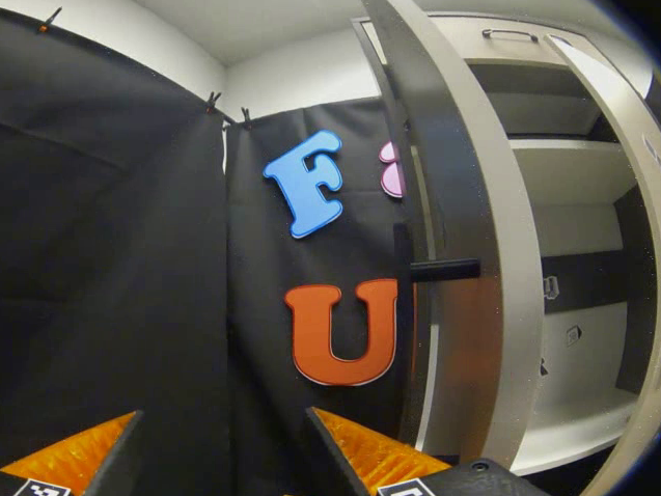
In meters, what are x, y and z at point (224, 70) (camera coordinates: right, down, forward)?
(-0.530, -1.219, 1.648)

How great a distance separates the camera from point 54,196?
18.70 inches

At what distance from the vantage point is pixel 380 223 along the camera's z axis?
0.857 meters

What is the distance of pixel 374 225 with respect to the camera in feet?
2.831

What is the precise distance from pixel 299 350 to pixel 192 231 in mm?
468

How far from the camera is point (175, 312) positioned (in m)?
0.741

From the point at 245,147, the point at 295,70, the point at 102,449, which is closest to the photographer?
the point at 102,449

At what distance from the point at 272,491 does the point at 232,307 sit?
2.262 feet

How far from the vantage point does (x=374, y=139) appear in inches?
35.93

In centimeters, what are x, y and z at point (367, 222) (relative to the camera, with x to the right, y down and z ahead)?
(10.1, -7.5, 87.1)

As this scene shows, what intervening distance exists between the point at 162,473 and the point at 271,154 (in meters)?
1.136

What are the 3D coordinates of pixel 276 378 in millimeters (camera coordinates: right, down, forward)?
(-132, 410, 849)

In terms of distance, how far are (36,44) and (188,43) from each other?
48.81 inches

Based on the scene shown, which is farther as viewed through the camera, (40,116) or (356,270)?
(356,270)

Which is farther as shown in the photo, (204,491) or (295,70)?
(295,70)

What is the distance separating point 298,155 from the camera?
0.976 metres

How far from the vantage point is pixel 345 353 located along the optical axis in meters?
0.808

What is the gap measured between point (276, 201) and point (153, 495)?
1.016m

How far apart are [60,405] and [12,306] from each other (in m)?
0.246

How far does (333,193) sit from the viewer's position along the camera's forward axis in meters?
0.918

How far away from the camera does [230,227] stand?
1.017 meters

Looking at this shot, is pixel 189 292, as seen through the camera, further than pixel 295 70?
No

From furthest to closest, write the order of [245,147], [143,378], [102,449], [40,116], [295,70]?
1. [295,70]
2. [245,147]
3. [143,378]
4. [40,116]
5. [102,449]
